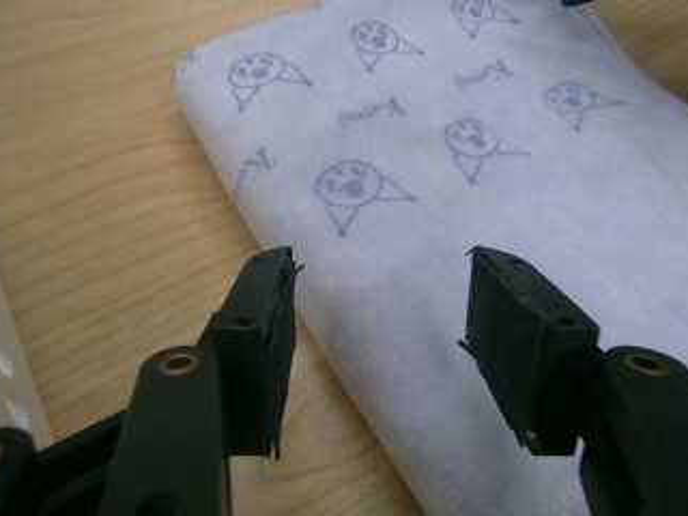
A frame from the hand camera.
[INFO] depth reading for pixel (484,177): 6.1 inches
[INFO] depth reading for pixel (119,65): 8.1 inches
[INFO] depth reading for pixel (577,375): 2.8 inches
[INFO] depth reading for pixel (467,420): 3.8 inches
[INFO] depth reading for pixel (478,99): 6.9 inches
